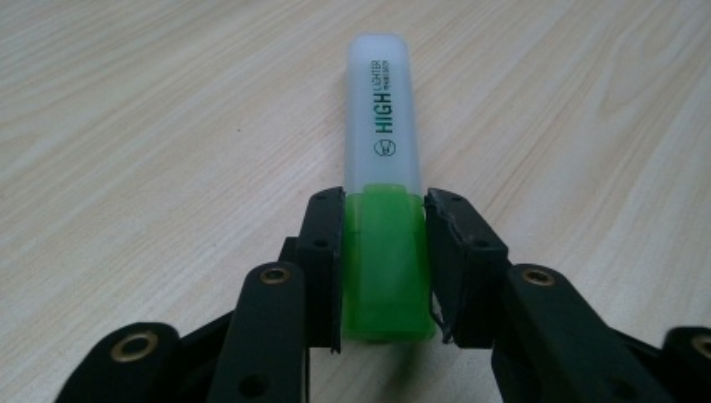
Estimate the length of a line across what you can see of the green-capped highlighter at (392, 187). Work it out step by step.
Actual span ≈ 2.0 cm
Opposite edges: (346, 187), (420, 187)
Span in the image = 420 - 346 = 74 px
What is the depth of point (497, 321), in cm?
7.7
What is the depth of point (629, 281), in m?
0.115
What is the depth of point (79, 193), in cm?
13.6
